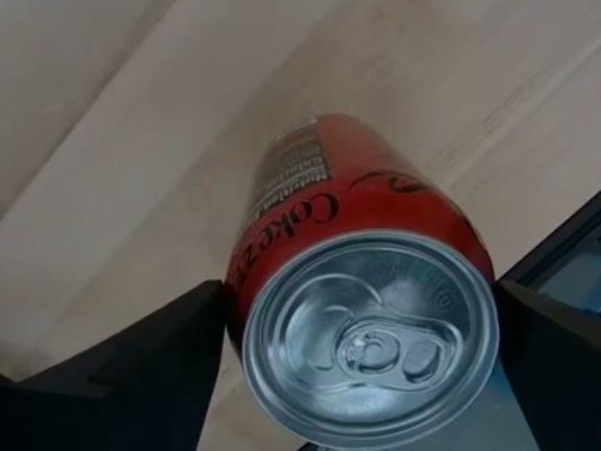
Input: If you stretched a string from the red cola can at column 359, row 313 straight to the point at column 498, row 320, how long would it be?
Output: 0.031 meters
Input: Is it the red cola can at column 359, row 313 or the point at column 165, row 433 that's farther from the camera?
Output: the red cola can at column 359, row 313
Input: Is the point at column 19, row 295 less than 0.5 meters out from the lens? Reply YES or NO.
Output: YES
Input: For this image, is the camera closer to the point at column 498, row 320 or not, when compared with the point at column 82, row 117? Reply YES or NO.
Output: YES
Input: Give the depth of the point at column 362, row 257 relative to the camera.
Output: 0.089 meters
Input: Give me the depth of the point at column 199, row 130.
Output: 0.200 meters
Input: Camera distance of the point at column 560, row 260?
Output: 0.225 meters
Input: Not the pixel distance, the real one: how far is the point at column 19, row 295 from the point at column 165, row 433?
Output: 0.197 meters
